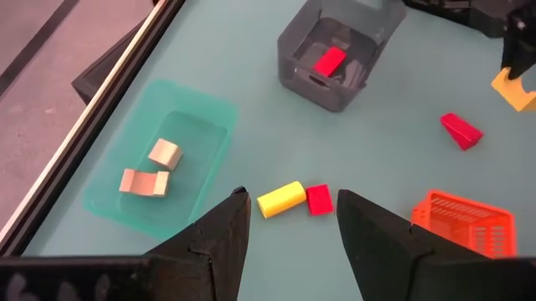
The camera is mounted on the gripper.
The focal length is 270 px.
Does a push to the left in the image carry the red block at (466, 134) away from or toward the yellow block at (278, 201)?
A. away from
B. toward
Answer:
B
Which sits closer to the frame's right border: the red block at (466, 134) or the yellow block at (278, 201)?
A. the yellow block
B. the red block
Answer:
B
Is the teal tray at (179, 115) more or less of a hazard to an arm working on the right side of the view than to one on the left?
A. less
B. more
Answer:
A
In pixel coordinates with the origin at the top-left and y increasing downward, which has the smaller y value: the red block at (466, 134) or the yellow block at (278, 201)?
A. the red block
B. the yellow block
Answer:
A
